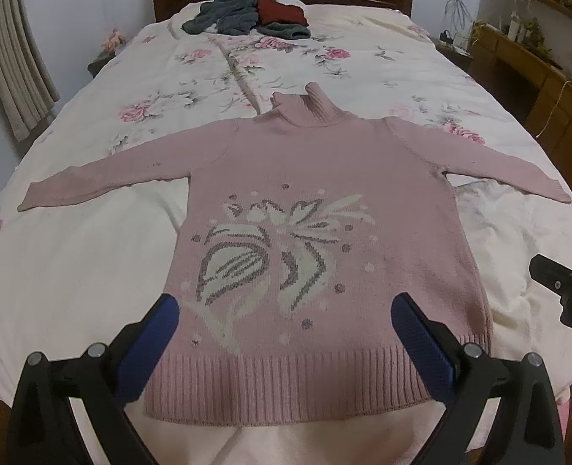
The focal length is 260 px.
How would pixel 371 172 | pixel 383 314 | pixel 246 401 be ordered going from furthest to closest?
pixel 371 172 → pixel 383 314 → pixel 246 401

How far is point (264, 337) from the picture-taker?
262 mm

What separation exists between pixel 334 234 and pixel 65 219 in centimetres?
47.7

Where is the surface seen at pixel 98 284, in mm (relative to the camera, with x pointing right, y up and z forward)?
(-265, -75, 292)

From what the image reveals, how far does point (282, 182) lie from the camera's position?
41.4cm

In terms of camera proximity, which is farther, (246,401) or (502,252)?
(502,252)

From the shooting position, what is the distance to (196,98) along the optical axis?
23.49 inches

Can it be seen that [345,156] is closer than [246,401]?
No

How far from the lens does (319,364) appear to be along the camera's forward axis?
0.247 meters

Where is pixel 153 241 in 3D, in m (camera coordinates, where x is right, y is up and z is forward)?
(-0.188, -0.014, 0.335)

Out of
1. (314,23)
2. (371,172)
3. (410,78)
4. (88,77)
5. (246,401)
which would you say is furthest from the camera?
(88,77)

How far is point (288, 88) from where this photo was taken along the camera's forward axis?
630 millimetres

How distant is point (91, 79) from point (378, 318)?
2.131 m

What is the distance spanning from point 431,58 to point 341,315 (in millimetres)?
1193

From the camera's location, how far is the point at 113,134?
0.501 meters

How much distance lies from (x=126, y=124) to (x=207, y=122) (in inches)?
9.00

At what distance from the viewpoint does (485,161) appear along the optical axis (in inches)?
16.79

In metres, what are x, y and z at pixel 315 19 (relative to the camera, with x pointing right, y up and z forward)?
(0.161, 1.122, 1.021)

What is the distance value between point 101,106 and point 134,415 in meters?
0.836

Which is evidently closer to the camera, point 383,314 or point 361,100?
point 383,314

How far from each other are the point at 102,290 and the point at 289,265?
265mm

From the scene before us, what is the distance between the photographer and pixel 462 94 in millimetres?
631

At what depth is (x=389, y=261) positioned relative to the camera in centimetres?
31.7
